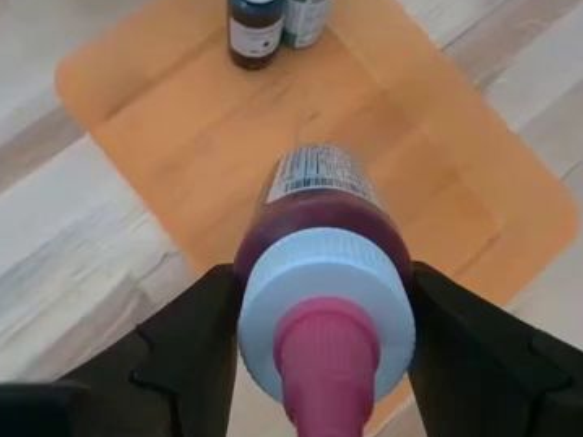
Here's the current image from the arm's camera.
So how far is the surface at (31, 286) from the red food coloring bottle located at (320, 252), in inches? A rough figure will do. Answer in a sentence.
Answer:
The surface at (31, 286) and the red food coloring bottle located at (320, 252) are 12 inches apart.
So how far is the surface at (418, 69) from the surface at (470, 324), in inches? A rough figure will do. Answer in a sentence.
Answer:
The surface at (418, 69) and the surface at (470, 324) are 13 inches apart.
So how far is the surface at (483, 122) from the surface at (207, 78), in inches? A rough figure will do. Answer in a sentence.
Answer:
The surface at (483, 122) and the surface at (207, 78) are 8 inches apart.
